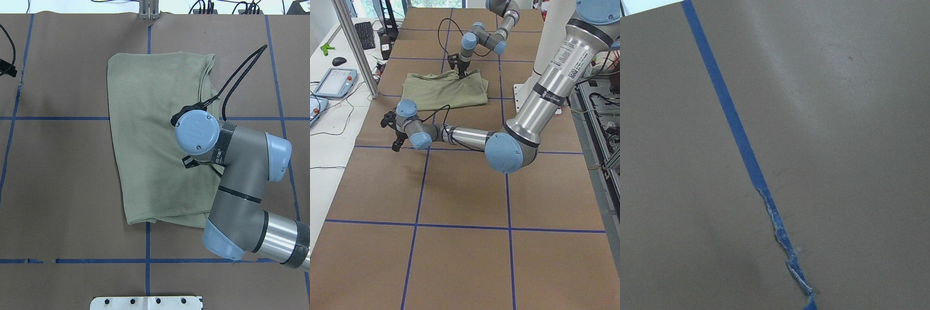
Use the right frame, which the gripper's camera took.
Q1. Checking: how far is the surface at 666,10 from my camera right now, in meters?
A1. Around 0.285 meters.

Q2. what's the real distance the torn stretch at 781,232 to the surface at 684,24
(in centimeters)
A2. It comes to 21.1 centimeters.

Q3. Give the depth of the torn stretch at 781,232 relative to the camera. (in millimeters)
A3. It's 225 millimeters away.

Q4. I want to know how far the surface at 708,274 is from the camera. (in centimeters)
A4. The depth is 21.2 centimeters.

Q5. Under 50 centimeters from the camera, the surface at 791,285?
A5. yes

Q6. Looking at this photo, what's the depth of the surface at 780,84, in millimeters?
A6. Somewhere near 267 millimeters.

